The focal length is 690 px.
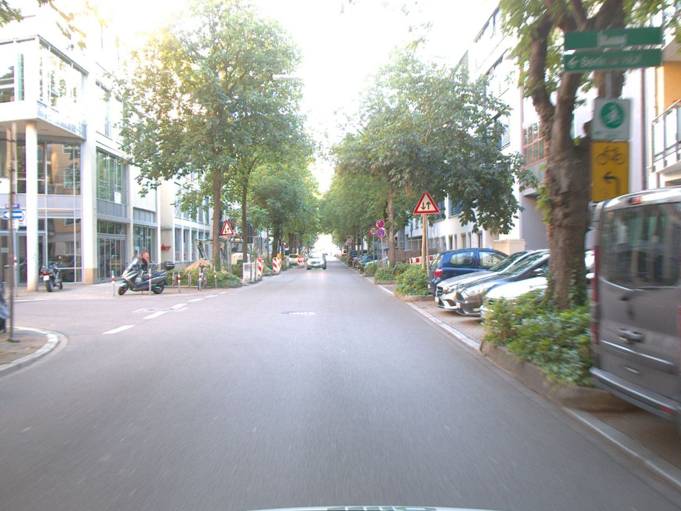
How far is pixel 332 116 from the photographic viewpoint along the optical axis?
33725 mm

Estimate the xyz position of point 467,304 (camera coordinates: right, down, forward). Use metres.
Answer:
(2.63, 0.97, 14.26)

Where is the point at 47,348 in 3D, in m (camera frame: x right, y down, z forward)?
(-4.75, 1.44, 11.19)

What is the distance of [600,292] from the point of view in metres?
6.27

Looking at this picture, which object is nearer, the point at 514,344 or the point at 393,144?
the point at 514,344

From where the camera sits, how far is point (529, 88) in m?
9.59

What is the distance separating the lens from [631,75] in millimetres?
8848

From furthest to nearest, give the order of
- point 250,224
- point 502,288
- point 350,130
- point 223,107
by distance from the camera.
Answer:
point 250,224 → point 350,130 → point 223,107 → point 502,288

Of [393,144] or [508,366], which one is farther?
[393,144]

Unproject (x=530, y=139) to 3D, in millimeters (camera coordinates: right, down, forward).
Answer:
(8751, -5112, 31617)

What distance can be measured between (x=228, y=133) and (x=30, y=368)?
20410mm

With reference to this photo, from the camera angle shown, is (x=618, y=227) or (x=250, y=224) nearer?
(x=618, y=227)

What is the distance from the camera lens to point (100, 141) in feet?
111

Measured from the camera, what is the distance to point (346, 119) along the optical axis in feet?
119

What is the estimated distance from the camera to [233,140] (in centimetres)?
2865

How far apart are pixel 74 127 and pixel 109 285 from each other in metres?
7.04

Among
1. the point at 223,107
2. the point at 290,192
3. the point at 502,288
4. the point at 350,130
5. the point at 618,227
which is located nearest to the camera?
the point at 618,227

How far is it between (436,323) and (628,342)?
367 inches

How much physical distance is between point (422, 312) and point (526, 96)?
9104 mm

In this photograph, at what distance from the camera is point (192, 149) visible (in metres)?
29.4

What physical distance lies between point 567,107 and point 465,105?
14334mm

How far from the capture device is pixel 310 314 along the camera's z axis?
16.3 m

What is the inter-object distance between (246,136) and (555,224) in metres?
21.0
